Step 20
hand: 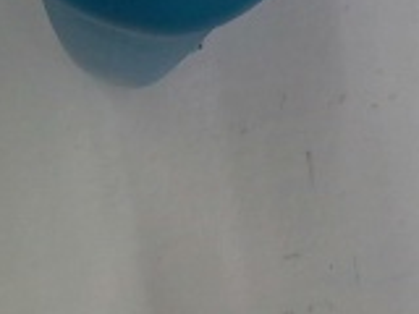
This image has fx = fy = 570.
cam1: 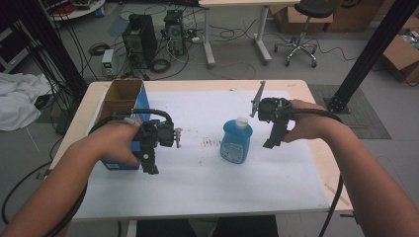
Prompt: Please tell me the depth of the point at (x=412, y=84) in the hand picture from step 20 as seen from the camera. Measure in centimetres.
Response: 25.6

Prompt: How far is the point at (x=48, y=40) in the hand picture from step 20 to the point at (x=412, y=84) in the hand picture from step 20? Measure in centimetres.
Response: 15.3

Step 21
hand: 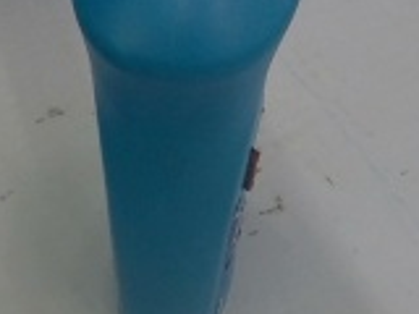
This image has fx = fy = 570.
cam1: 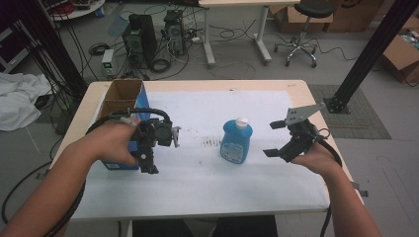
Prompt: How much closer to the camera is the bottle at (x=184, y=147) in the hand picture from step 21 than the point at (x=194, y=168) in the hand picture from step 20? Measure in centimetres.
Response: 10.4

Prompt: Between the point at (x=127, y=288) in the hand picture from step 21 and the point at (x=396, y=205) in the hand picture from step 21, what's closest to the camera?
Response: point at (x=127, y=288) in the hand picture from step 21

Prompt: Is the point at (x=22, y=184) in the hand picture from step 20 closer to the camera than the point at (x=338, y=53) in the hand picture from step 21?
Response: yes

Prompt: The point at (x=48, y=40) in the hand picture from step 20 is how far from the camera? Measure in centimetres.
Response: 22.8

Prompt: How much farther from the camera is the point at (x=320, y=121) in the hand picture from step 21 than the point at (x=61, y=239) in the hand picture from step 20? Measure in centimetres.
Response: 8.8

